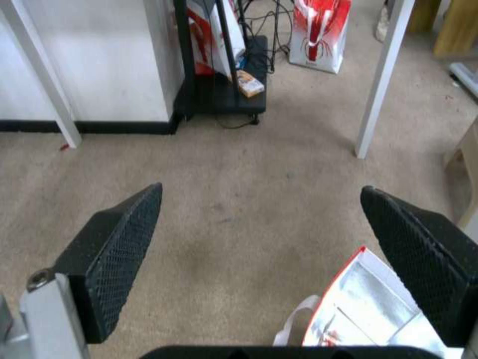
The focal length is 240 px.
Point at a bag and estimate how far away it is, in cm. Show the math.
Position in the image: (319, 29)
Endpoints: (292, 30), (345, 37)
Apparent size = √((345 - 292)² + (37 - 30)²) = 53 px
Real size ≈ 29.0 cm
Depth = focal length × real size / apparent size = 240 × 29.0 / 53 = 131.3 cm
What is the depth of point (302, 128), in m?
1.073
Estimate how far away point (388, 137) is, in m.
1.017
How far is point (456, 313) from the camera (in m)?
0.070
